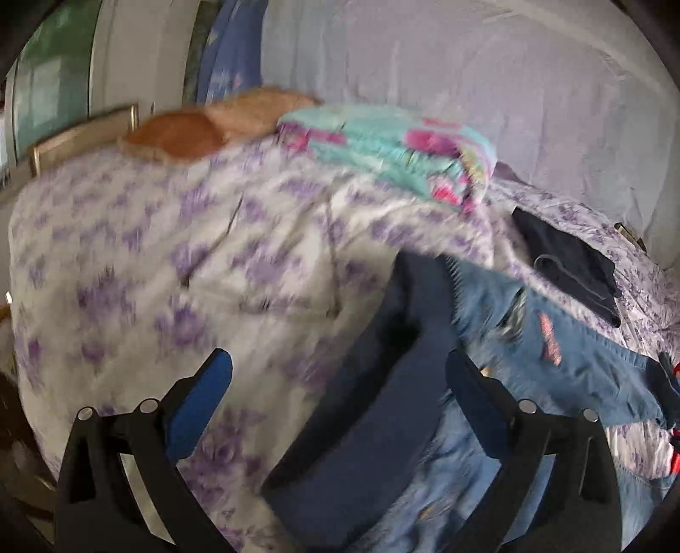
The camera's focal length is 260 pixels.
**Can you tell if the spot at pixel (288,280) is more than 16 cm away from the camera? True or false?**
true

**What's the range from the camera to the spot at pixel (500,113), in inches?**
21.2

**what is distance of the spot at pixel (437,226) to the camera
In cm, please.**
33.5

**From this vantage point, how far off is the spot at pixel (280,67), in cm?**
72.2

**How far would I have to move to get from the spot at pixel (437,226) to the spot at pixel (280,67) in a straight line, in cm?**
89.0

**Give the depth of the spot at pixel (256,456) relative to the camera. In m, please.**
0.111

